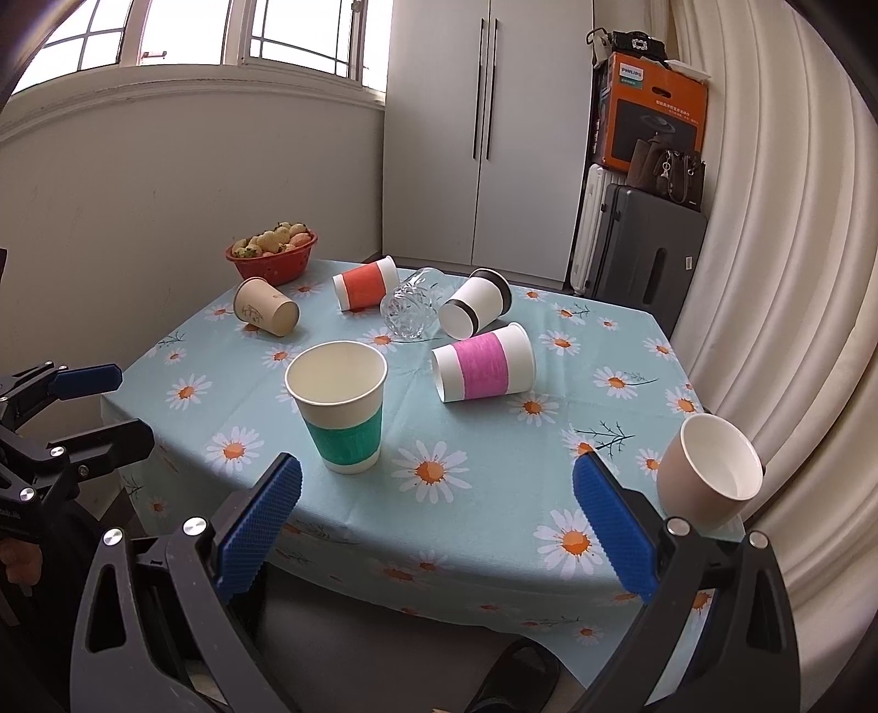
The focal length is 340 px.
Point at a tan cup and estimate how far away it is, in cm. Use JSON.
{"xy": [266, 306], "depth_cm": 40.8}
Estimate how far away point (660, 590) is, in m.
0.044
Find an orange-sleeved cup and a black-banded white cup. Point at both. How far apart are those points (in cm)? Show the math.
Orange-sleeved cup: pixel (365, 283), depth ≈ 47.3 cm
Black-banded white cup: pixel (476, 309), depth ≈ 42.2 cm
Gap in the image plane ≈ 16.0 cm
Depth gap = 47.3 − 42.2 = 5.1 cm
Distance = √(gap in the image plane² + depth gap²) = √(16.0² + 5.1²) = 16.8 cm
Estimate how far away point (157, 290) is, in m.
0.595
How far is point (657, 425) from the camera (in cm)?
32.1
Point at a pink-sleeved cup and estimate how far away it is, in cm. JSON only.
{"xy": [483, 369], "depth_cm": 31.6}
